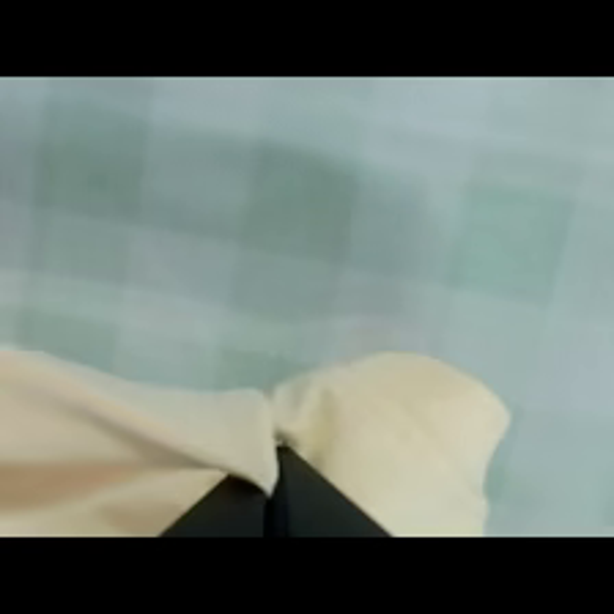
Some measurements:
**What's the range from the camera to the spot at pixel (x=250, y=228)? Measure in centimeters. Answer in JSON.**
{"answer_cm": 24}

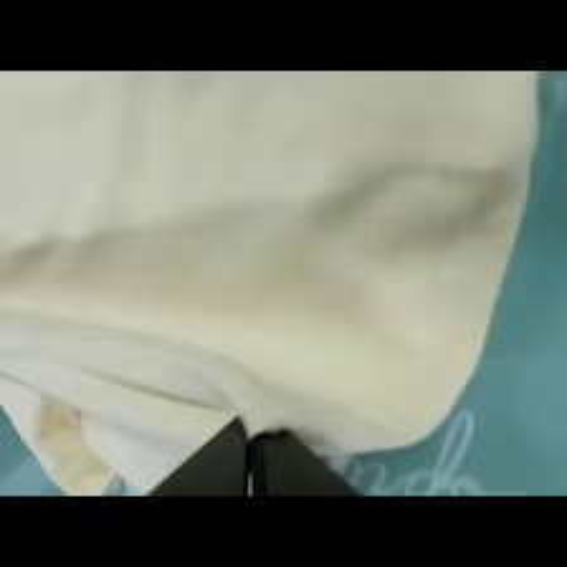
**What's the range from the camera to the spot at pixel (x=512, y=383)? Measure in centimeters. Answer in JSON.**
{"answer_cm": 18}

